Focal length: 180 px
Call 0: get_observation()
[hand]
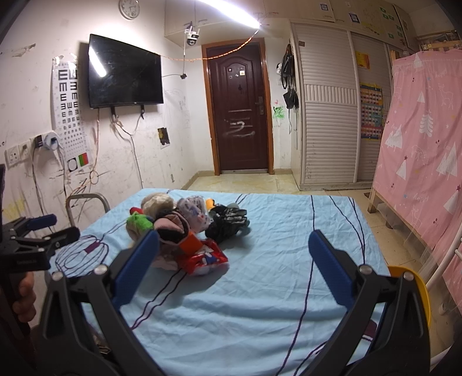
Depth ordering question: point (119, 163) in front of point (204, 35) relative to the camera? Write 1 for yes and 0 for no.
1
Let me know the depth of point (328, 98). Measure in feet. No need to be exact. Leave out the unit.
5
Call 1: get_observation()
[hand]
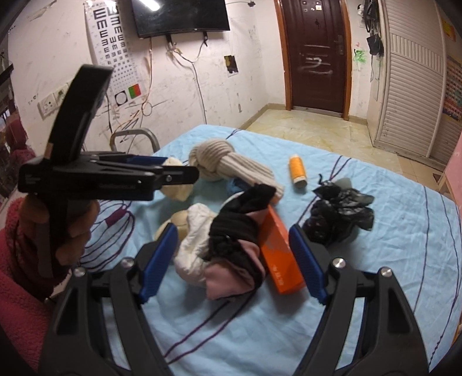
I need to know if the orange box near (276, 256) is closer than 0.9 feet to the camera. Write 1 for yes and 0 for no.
1
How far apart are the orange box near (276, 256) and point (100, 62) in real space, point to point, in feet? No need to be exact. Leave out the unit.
3
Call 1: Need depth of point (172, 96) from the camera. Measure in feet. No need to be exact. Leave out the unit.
3
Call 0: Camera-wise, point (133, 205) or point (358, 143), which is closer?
point (133, 205)
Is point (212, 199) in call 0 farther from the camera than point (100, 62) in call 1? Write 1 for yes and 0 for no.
0
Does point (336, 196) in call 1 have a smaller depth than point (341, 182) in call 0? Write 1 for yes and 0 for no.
1
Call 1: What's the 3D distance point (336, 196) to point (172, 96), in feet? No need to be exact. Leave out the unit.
4
